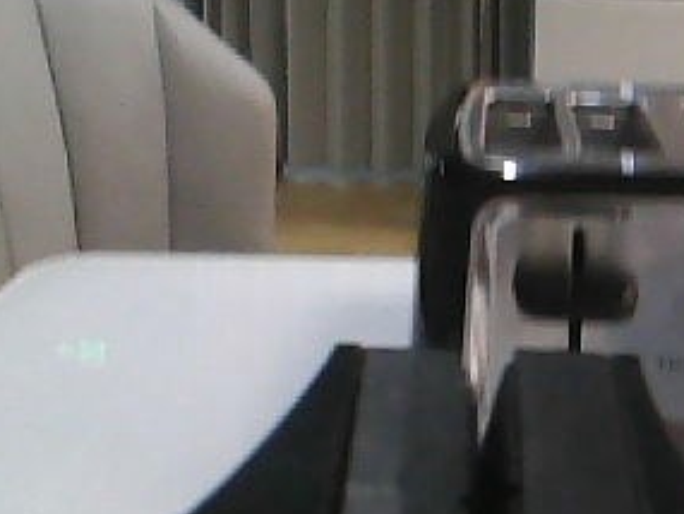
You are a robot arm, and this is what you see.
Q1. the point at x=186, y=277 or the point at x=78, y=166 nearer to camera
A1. The point at x=186, y=277

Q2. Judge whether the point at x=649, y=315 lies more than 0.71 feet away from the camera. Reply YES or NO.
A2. YES

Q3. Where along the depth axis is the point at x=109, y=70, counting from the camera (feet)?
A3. About 5.3 feet

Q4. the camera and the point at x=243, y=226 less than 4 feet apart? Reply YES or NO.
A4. NO

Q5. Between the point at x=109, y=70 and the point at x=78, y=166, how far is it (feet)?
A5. About 0.4 feet

